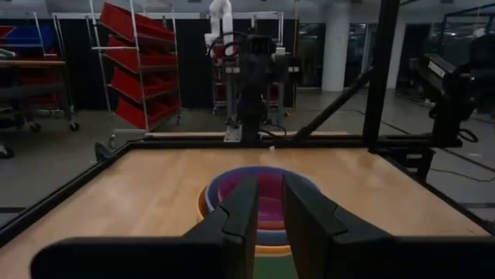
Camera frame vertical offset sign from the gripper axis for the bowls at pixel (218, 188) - down
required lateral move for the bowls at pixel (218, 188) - left
